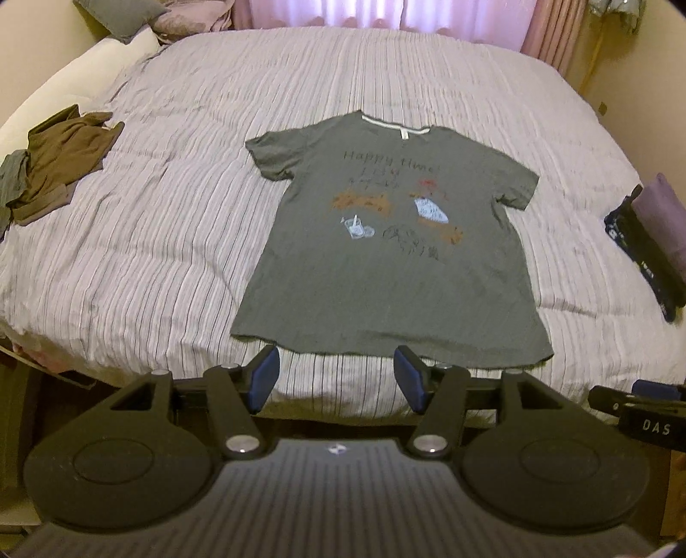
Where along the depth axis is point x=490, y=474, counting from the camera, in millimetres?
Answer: It's about 48 mm away.
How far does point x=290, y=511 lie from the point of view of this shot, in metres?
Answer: Its depth is about 0.043 m.
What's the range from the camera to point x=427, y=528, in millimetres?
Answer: 39 mm.
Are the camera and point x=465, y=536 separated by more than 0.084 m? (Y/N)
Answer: N
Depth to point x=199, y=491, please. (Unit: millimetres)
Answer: Looks like 44 mm.
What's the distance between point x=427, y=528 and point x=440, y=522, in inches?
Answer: Approximately 0.1 in.
